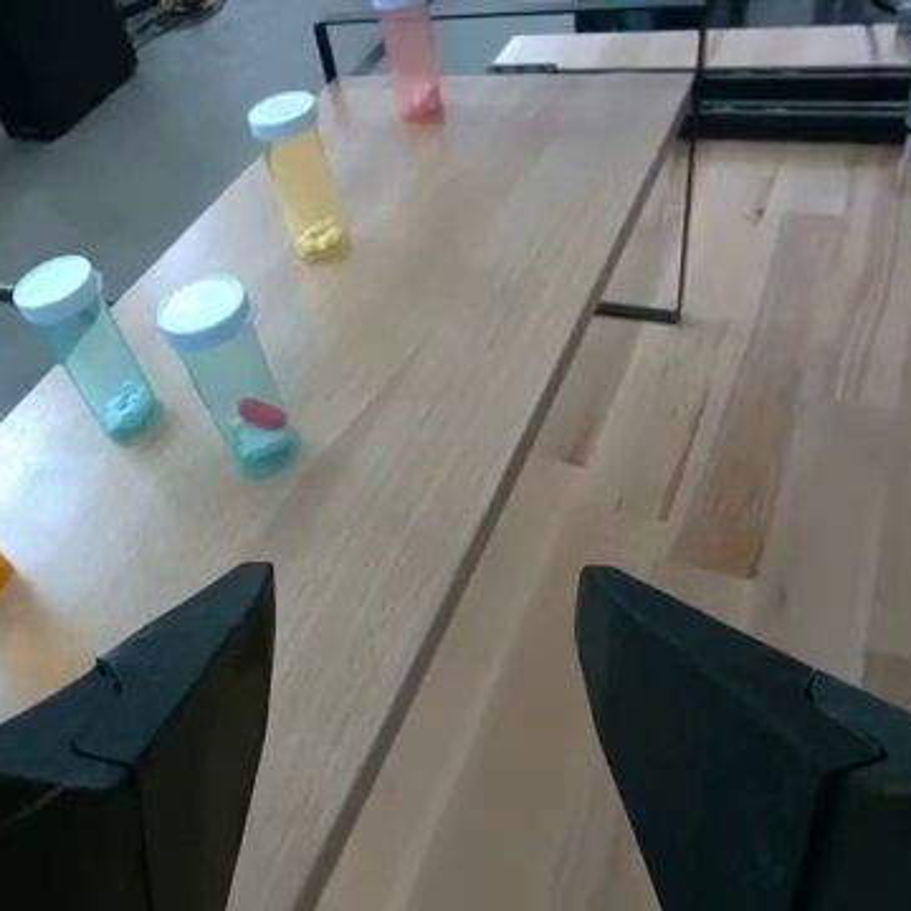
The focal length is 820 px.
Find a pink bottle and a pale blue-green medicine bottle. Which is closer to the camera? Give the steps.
Pink bottle: at (416, 110), depth ~ 40.6 cm
Pale blue-green medicine bottle: at (61, 302), depth ~ 25.3 cm
Depths: 25.3 < 40.6
Closer: pale blue-green medicine bottle
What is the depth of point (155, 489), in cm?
27.5
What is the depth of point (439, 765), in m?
0.34
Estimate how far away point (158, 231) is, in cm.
236.9
